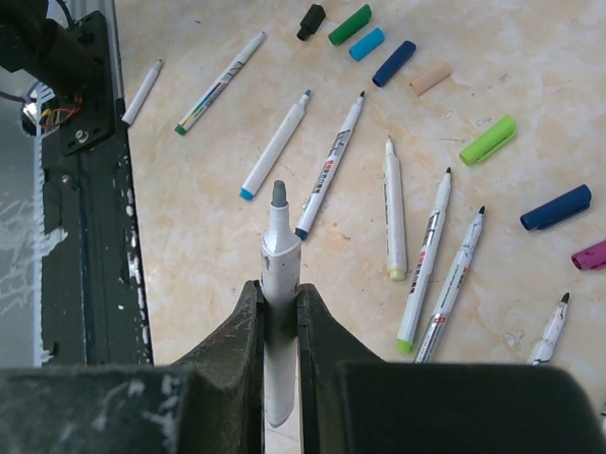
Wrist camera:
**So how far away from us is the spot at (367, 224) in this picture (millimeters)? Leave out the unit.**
302

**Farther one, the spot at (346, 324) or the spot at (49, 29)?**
spot at (49, 29)

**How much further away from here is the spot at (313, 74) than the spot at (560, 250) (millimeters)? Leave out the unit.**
112

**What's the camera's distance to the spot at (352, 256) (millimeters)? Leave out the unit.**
298

